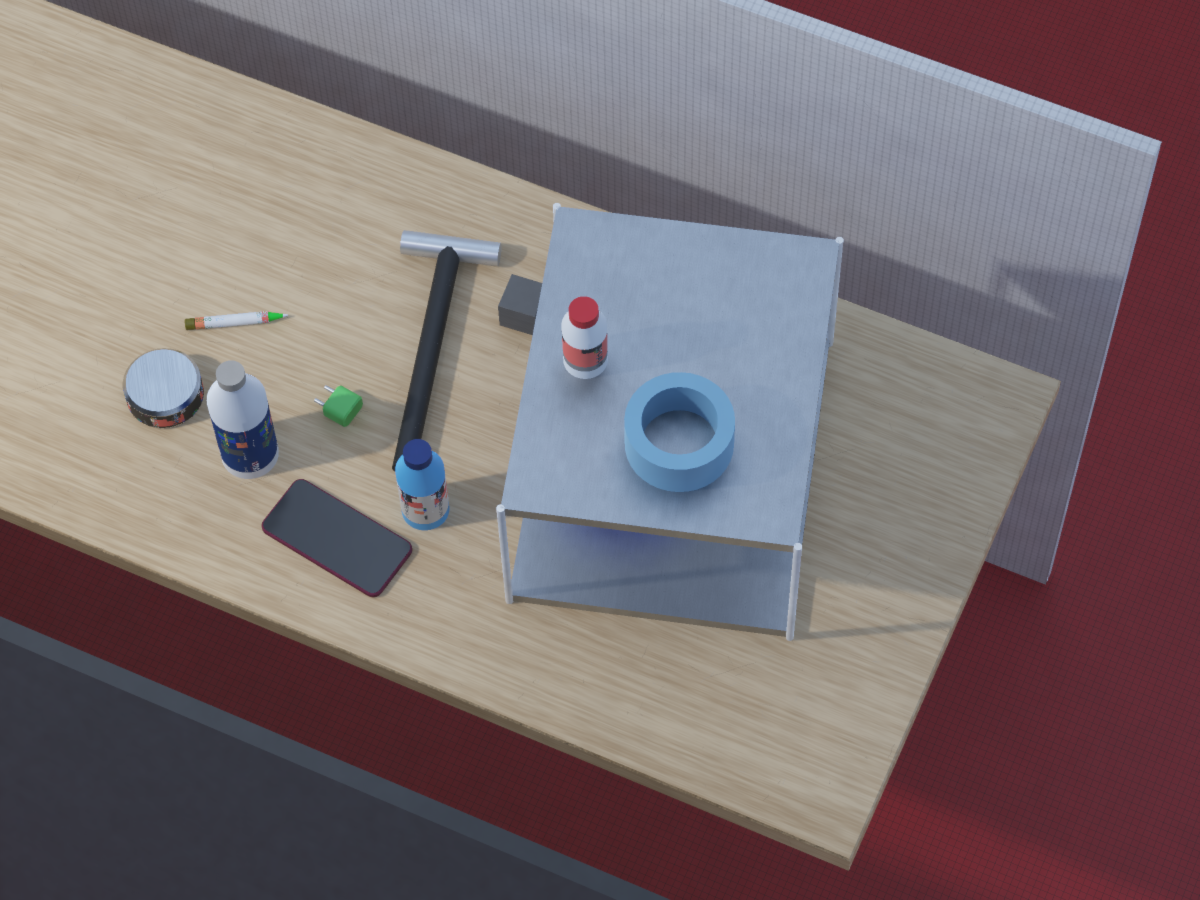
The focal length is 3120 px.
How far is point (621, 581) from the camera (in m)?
3.280
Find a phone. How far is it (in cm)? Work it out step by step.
Location: (337, 537)
Opposite edges: (277, 502), (396, 573)
Apparent size = √((396 − 277)² + (573 − 502)²) = 139 px
Actual size ≈ 15.4 cm
Depth = focal length × actual size / apparent size = 3120 × 15.4 / 139 = 345.7 cm
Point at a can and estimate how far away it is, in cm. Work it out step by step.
Location: (163, 388)
Opposite edges: (152, 350), (174, 426)
Apparent size = √((174 − 152)² + (426 − 350)²) = 79 px
Actual size ≈ 8.9 cm
Depth = focal length × actual size / apparent size = 3120 × 8.9 / 79 = 351.5 cm
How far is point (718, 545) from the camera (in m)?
3.298
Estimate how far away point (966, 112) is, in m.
3.434
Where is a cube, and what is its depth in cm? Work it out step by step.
Location: (519, 304)
Opposite edges: (513, 328), (527, 279)
Apparent size = √((527 − 513)² + (328 − 279)²) = 51 px
Actual size ≈ 5.6 cm
Depth = focal length × actual size / apparent size = 3120 × 5.6 / 51 = 342.6 cm
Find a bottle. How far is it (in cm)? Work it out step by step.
Location: (242, 422)
Opposite edges: (213, 426), (269, 412)
Apparent size = √((269 − 213)² + (426 − 412)²) = 58 px
Actual size ≈ 5.9 cm
Depth = focal length × actual size / apparent size = 3120 × 5.9 / 58 = 317.4 cm
